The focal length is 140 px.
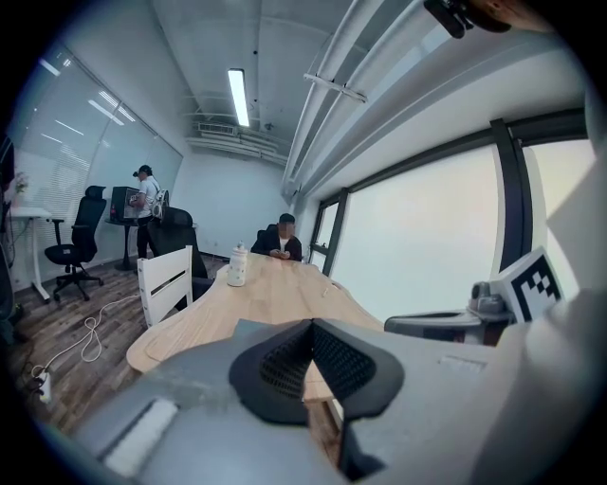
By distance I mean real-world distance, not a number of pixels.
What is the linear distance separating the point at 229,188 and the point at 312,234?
95.49 inches

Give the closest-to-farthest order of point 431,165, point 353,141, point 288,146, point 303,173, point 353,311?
point 353,311
point 431,165
point 353,141
point 303,173
point 288,146

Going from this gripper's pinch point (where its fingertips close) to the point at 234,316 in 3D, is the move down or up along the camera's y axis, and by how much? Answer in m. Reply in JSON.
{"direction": "down", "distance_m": 0.158}

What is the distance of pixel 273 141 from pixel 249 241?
2.460 m

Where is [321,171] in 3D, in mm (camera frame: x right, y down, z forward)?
(205, -1074, 1917)

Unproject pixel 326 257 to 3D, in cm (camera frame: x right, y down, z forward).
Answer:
(24.9, 14.4, 185.4)

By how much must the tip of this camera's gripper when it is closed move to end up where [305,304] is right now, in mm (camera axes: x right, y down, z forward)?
(-16, 193, 467)

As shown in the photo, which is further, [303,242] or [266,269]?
[303,242]

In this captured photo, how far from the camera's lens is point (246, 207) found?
3317 mm

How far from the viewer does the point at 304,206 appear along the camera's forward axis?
271.9 centimetres

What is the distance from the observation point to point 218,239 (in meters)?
3.203

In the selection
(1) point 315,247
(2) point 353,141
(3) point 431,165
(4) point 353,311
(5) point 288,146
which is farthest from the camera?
(5) point 288,146

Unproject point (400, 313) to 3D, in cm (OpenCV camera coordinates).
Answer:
(59.5, 43.0, 77.4)

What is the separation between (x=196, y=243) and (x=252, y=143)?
2.882 metres

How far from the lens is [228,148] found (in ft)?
9.120

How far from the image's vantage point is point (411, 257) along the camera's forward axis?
2.653ft

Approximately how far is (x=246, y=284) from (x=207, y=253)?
132.14 inches

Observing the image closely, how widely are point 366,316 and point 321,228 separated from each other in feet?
6.959

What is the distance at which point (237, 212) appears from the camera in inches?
128.86

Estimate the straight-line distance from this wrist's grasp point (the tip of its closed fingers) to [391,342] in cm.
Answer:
6.1

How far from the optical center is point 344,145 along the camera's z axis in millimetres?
1231

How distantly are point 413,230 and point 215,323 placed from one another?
3.685ft

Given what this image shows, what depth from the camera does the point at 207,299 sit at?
0.412m

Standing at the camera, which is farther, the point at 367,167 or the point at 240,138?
the point at 240,138

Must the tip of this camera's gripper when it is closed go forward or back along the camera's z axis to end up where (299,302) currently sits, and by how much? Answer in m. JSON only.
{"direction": "forward", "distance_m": 0.475}

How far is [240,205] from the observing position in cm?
327.6

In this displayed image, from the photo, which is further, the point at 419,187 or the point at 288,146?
the point at 288,146
